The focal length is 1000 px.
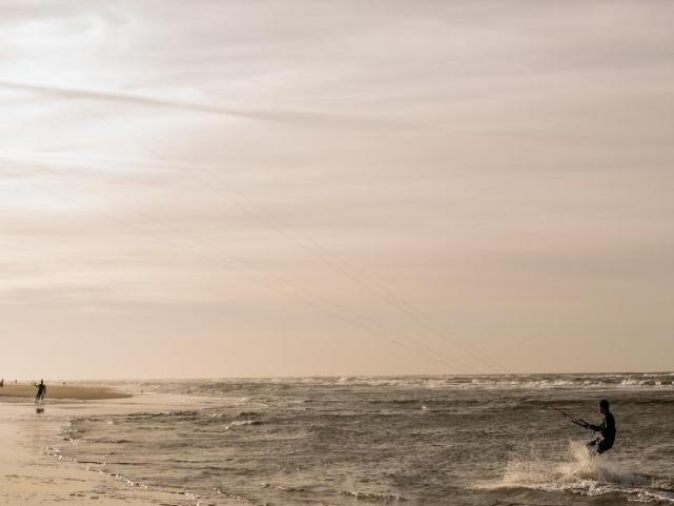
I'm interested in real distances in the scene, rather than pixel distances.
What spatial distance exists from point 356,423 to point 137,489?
80.9 feet

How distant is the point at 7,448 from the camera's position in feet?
99.5

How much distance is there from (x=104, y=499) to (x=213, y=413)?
35.1 metres

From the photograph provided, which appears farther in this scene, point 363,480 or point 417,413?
point 417,413

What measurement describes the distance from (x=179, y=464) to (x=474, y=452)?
912cm

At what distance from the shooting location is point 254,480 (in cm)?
2346

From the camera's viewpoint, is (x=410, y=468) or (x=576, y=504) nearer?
(x=576, y=504)

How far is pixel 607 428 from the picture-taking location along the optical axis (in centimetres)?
2402

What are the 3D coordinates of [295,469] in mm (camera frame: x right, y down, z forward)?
(-1070, 5546, 25672)

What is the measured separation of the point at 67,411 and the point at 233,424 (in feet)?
54.0

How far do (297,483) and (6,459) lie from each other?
8.92 m

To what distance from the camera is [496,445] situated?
32815 mm

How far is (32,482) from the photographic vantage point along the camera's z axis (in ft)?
70.2

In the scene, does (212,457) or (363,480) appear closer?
(363,480)

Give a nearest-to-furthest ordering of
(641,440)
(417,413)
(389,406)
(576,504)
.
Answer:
1. (576,504)
2. (641,440)
3. (417,413)
4. (389,406)

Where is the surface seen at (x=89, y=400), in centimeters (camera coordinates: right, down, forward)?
(-1936, 1154, 7740)

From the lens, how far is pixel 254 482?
23067mm

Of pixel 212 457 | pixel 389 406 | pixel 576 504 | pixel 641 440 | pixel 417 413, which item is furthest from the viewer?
pixel 389 406

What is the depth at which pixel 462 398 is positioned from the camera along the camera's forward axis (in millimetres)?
75793

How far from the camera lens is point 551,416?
4749cm

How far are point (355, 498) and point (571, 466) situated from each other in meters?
6.81

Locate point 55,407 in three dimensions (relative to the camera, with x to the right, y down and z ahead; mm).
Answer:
(-17698, 9717, 61978)

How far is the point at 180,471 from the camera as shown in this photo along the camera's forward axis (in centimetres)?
2497
